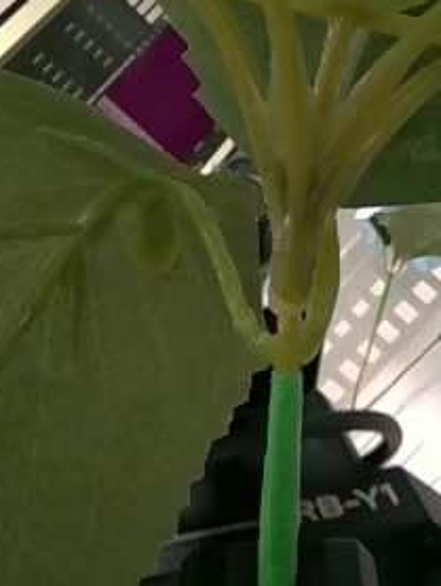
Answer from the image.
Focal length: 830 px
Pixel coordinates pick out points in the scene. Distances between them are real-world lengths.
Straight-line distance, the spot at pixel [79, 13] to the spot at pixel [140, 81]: 227 mm.
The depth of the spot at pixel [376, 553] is 219 mm.
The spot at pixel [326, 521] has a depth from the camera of 220 mm.
